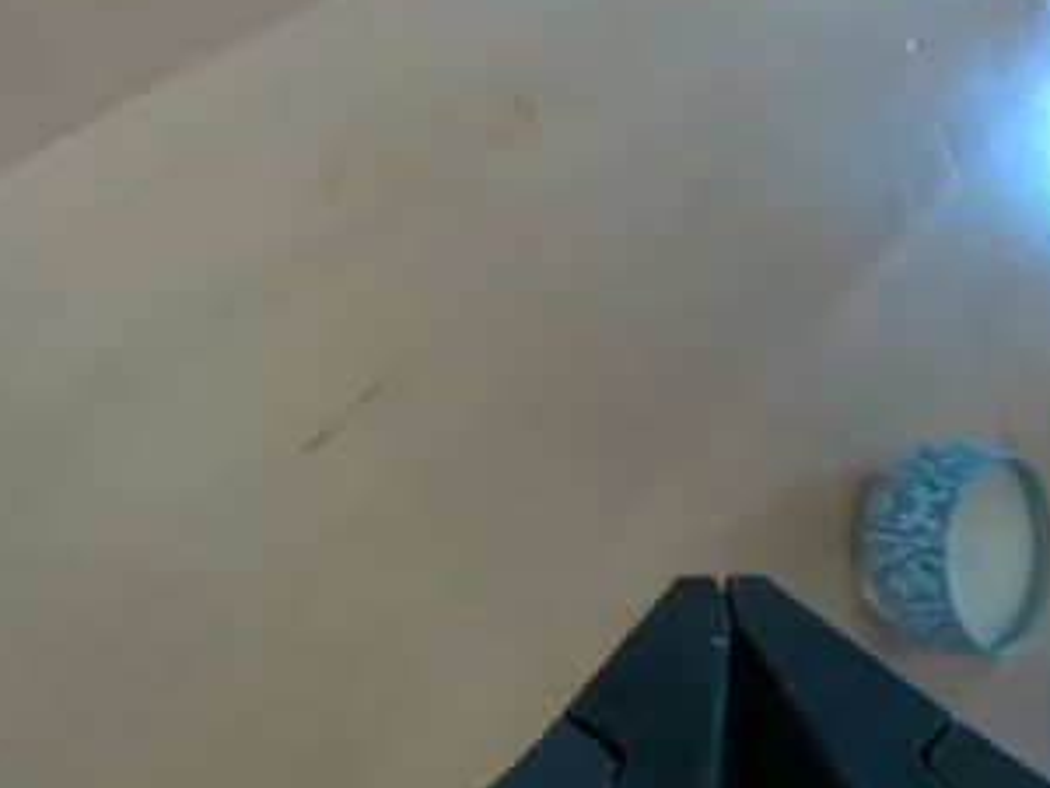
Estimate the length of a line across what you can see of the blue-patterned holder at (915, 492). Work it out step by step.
Actual size ~ 5.8 cm
Edge pixels: (955, 446), (955, 649)
Apparent size = 649 - 446 = 203 px
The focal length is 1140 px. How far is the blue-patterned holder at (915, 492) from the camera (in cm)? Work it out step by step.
Depth = focal length * actual size / apparent size = 1140 * 5.8 / 203 = 32.6 cm
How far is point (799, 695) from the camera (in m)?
0.078
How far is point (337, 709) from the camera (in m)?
0.240
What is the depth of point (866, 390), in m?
0.348
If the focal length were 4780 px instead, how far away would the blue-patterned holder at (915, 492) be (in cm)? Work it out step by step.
Depth = focal length * actual size / apparent size = 4780 * 5.8 / 203 = 136.6 cm
